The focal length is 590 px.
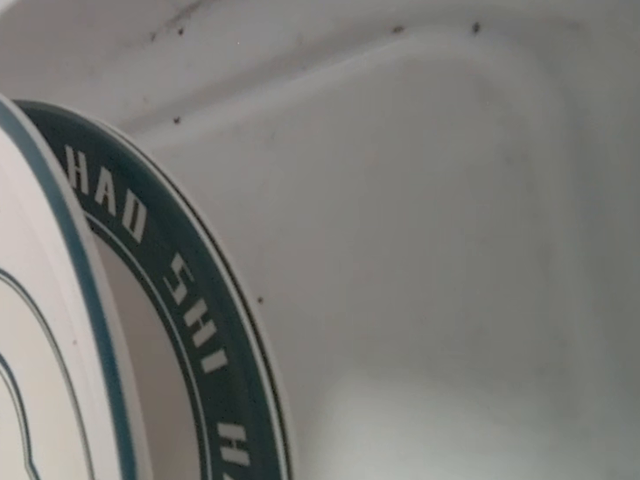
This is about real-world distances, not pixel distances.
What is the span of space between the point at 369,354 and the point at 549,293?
0.032m

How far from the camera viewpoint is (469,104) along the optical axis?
0.402 feet

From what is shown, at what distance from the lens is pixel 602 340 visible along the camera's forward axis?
0.114 m

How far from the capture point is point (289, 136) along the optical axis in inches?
5.33

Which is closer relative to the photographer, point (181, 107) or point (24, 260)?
point (24, 260)

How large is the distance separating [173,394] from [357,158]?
6.1 centimetres

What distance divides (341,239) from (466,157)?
26 mm

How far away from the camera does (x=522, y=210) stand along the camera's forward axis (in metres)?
0.119

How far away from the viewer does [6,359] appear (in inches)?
4.85

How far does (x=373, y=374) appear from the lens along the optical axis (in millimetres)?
128

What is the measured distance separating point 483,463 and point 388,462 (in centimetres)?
1.7

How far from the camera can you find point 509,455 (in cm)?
11.9

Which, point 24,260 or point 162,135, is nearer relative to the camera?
point 24,260

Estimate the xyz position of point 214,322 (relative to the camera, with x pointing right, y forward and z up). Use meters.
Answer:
(-0.021, 0.115, -0.015)

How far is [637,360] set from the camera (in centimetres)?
11.3

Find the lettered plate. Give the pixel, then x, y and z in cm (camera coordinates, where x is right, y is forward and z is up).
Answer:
(235, 434), at (-1.6, 11.4, -3.5)

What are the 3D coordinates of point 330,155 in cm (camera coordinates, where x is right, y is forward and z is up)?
(0.1, 13.2, 1.6)

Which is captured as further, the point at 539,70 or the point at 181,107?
the point at 181,107
